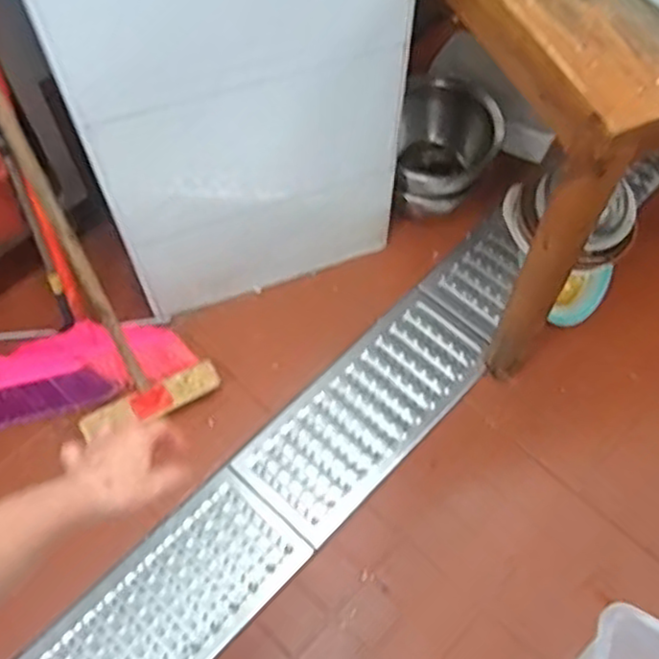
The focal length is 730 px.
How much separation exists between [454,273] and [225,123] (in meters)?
0.632

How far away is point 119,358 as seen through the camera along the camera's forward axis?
1437mm

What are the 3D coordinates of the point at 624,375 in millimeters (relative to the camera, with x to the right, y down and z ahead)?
(594, 94, 1426)

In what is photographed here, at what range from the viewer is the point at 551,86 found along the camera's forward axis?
89.4 cm

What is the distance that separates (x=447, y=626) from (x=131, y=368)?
744 mm

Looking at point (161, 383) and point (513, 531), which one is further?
point (161, 383)

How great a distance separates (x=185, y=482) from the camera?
1.403 meters

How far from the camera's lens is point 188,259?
1450mm

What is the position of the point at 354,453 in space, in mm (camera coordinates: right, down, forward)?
(50, 241, 1406)

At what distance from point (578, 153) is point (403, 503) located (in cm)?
73.0

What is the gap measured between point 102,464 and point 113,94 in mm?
699

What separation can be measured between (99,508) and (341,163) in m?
0.953

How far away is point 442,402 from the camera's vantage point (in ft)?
4.746

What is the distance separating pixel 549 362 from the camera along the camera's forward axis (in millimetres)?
1448

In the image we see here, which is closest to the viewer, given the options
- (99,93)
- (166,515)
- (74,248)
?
(99,93)

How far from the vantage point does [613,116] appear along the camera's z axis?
33.02 inches

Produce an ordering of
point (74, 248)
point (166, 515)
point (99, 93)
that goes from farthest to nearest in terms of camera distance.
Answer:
point (166, 515) → point (74, 248) → point (99, 93)

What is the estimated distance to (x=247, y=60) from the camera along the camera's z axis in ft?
3.615

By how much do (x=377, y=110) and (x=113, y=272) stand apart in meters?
0.673

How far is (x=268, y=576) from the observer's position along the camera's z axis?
4.277 ft

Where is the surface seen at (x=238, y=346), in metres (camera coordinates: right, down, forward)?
(-0.189, 0.039, 1.559)

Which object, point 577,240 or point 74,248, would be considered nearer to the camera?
point 577,240
